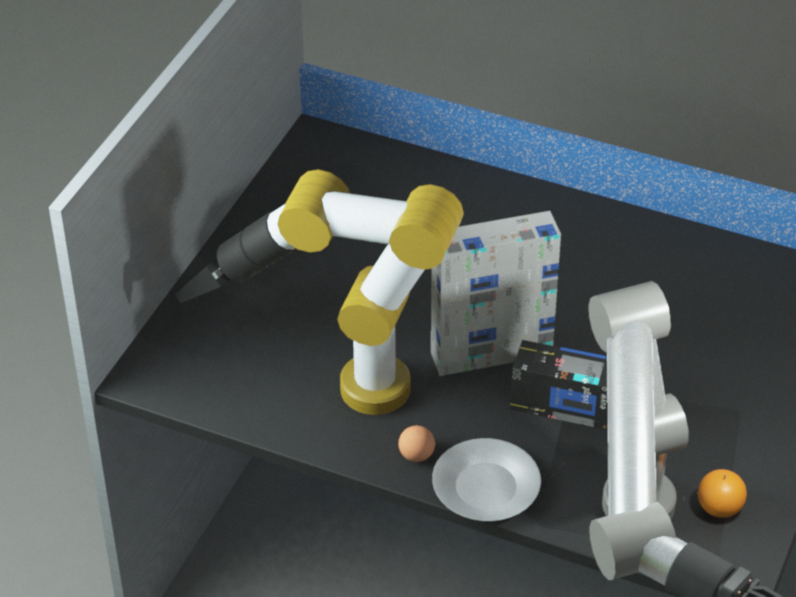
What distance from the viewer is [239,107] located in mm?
3518

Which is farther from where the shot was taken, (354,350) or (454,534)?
(454,534)

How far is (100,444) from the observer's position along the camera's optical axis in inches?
132.55

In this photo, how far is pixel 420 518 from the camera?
3.96 m

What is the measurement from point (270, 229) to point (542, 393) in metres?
0.51

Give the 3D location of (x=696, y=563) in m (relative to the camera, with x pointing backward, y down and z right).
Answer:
(-2.662, 0.352, 0.395)

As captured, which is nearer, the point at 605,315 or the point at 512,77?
the point at 605,315

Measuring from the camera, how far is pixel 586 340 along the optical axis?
3.37 meters

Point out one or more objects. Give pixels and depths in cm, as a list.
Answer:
- plate [486,480]: 314.1 cm

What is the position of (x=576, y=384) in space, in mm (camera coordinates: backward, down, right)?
(-3168, 136, 282)

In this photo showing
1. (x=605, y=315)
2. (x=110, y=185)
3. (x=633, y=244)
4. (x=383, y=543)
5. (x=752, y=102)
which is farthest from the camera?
(x=752, y=102)

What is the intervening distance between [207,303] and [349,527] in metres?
0.71

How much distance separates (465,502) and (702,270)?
0.68 metres

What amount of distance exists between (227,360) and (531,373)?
519 mm

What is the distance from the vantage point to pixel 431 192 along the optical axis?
117.64 inches

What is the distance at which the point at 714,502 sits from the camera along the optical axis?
10.000ft

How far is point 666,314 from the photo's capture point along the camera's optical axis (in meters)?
2.91

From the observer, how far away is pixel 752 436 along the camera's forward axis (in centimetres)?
320.9
